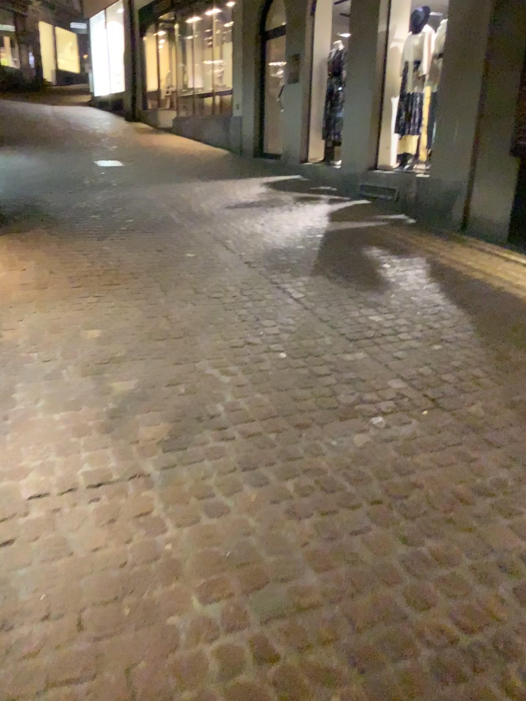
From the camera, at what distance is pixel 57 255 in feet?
14.9

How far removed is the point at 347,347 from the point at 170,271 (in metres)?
1.68

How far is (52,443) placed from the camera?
2.25m

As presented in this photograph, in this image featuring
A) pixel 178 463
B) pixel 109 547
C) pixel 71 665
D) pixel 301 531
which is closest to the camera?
pixel 71 665

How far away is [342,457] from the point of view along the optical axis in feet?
7.52

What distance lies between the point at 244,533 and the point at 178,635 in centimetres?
41

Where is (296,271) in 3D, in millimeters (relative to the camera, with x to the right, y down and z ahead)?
(262, -555, 4484)

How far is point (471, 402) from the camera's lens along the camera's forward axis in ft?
9.12

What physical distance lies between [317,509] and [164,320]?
1795mm

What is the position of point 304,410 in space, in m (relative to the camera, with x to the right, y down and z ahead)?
(0.19, 0.30, 2.60)

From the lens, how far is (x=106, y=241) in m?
4.97

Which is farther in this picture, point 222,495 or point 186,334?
point 186,334

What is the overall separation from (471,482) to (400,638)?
825 millimetres

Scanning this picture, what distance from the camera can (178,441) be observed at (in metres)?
2.32

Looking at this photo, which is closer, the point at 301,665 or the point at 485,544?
the point at 301,665

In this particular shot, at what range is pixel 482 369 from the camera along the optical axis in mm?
3111

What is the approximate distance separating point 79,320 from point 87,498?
1610 millimetres

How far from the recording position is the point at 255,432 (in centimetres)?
241

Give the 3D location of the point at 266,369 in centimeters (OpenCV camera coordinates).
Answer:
(2, 14, 294)

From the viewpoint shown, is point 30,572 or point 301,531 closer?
point 30,572

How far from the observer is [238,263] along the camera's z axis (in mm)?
4609

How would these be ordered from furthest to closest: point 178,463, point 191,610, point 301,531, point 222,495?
1. point 178,463
2. point 222,495
3. point 301,531
4. point 191,610

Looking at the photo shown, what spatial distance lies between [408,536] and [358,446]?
52cm
